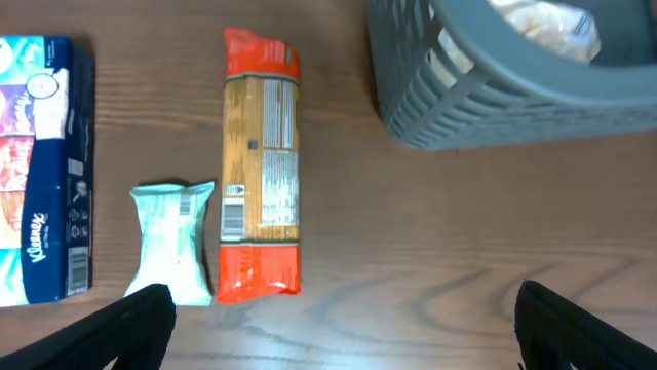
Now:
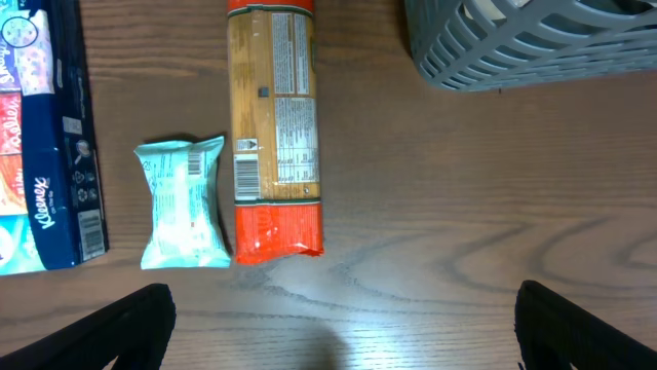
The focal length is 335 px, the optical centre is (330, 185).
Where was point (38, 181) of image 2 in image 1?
[36, 216]
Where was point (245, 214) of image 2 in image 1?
[229, 253]
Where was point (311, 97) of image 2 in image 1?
[294, 150]
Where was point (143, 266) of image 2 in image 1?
hidden
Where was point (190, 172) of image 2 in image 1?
[181, 212]
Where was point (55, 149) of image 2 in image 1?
[57, 187]
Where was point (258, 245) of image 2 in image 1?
[239, 283]
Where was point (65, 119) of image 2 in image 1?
[69, 161]
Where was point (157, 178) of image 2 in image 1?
[150, 217]
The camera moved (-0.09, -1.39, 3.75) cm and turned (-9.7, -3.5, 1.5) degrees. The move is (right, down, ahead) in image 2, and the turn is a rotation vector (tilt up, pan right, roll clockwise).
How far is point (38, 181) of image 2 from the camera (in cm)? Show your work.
Same point in image 1: (36, 216)
Lens distortion: small
With the camera's turn undone = (36, 216) rotated by (9.7, 3.5, -1.5) degrees = (71, 166)
Parallax in x = 71 - 38 = 33 px
Pixels from centre = 71 - 330 = -259 px
Depth = (focal length * move right - pixels from centre * move ahead) / parallax = (335 * (-0.09) - (-259) * 3.75) / 33 = (-30.15 - (-971.25)) / 33 = 941.1 / 33 = 28.5 cm
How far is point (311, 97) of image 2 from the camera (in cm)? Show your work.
Same point in image 1: (294, 150)
Lens distortion: small
With the camera's turn undone = (294, 150) rotated by (9.7, 3.5, -1.5) degrees = (312, 92)
Parallax in y = 92 - 97 = -5 px, too small to triangulate
Depth by eye ≈ 31.8 cm
